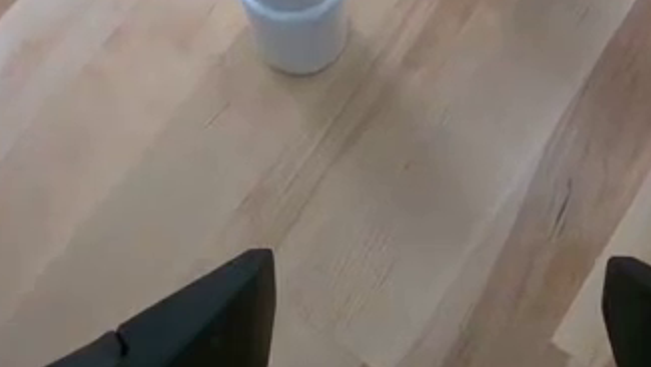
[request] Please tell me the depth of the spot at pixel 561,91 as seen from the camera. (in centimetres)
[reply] About 27.1 centimetres.
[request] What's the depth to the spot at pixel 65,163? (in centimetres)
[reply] About 27.4 centimetres.
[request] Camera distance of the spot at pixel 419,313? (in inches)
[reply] About 9.9 inches.
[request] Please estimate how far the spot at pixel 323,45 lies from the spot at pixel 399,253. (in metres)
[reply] About 0.088 metres.
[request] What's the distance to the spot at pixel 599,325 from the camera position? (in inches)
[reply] About 9.8 inches.
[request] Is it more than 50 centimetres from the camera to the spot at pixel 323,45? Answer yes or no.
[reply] No.
